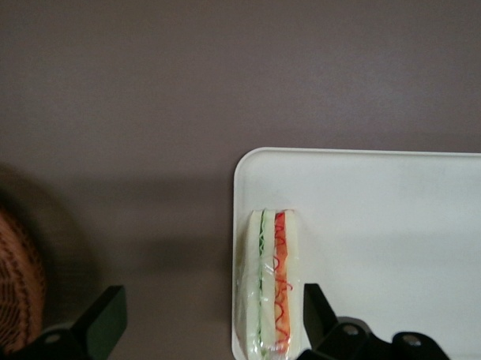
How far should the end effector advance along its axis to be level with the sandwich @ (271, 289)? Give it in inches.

4.6 in

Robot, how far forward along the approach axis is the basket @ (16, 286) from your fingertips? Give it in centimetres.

11.9 cm

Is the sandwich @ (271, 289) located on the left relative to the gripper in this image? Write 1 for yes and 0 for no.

0

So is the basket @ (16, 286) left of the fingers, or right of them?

Left

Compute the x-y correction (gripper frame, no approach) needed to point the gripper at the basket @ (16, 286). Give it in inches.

8.4 in left / 2.4 in down

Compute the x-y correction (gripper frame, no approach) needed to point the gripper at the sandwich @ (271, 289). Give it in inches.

1.1 in right / 2.6 in down

